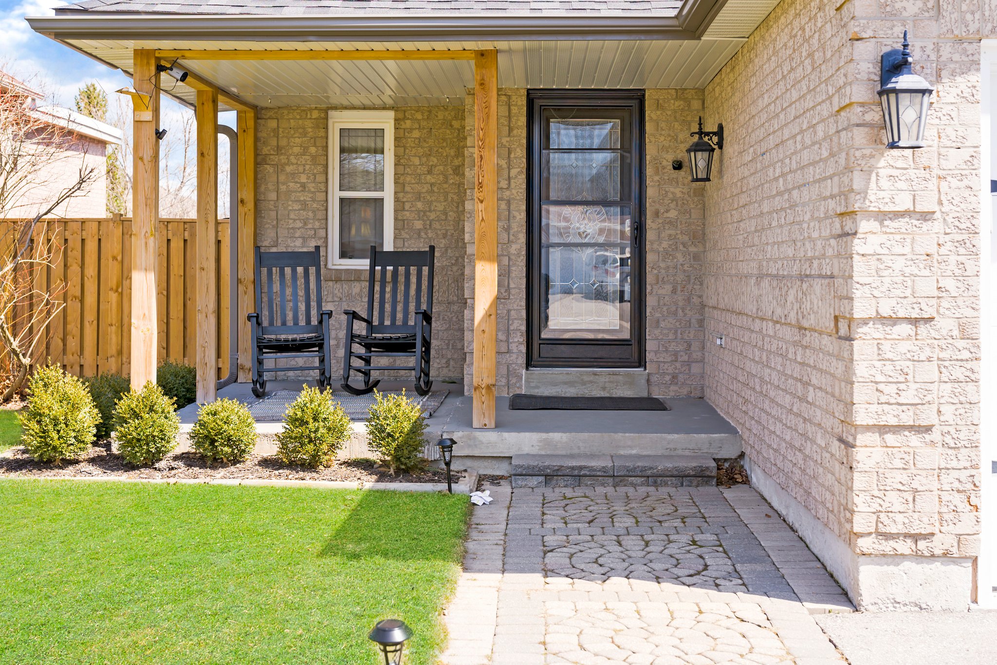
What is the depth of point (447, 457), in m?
7.12
